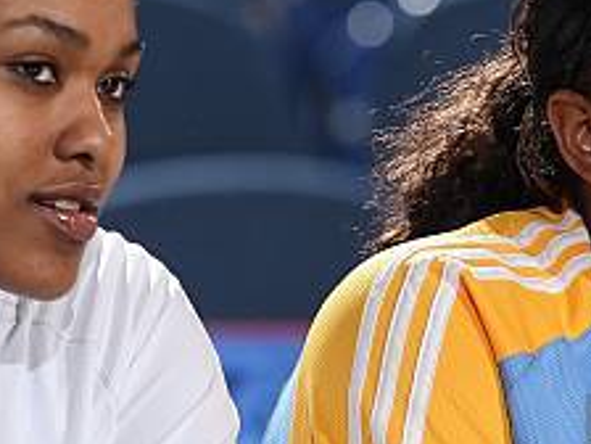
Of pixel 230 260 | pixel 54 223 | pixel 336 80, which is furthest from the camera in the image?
pixel 336 80

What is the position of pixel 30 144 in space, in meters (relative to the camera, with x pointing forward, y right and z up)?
(4.50, -0.22, 0.07)

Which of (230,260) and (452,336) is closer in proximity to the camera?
(452,336)

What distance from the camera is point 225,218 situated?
7.50 m

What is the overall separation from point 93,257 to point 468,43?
12.4 ft

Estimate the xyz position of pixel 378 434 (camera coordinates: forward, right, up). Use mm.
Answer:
(4744, 74, -189)

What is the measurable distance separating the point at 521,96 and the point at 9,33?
98 cm

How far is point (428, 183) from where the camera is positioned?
5441 mm

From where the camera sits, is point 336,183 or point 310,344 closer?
point 310,344

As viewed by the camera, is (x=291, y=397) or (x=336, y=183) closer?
(x=291, y=397)

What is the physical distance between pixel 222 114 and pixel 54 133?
403 centimetres

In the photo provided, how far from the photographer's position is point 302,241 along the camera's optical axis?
7.55 metres

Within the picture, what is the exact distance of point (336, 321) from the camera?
494cm

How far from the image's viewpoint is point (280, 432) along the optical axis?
5098 mm

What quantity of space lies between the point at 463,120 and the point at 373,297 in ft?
1.90

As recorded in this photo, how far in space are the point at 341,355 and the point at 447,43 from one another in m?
3.82

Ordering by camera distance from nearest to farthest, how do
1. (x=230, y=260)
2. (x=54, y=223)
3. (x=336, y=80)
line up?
(x=54, y=223), (x=230, y=260), (x=336, y=80)

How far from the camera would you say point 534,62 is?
5236 mm

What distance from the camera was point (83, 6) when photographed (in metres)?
4.54

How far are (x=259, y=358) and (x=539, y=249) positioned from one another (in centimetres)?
146

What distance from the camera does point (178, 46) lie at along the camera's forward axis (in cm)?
852

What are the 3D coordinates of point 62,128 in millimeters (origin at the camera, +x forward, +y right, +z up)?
(4505, -196, 79)

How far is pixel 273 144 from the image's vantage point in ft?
28.1
